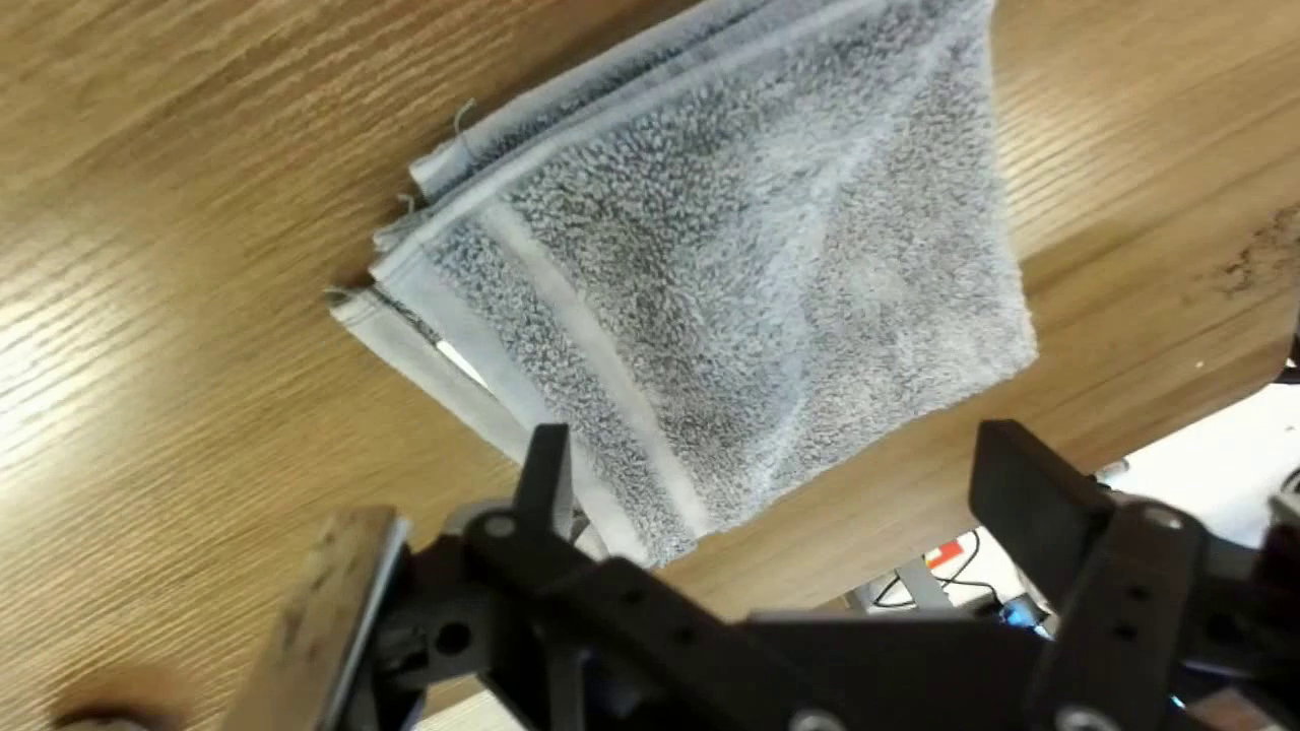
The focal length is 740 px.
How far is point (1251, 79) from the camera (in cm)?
22.5
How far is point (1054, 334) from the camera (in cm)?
27.9
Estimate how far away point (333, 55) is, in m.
0.16
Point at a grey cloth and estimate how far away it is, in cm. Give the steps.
Location: (702, 257)
Edges: (488, 389), (990, 114)
Apparent size = sqrt((990 - 488)^2 + (389 - 114)^2) = 572 px
True size ≈ 16.3 cm
Distance = focal length * true size / apparent size = 740 * 16.3 / 572 = 21.1 cm
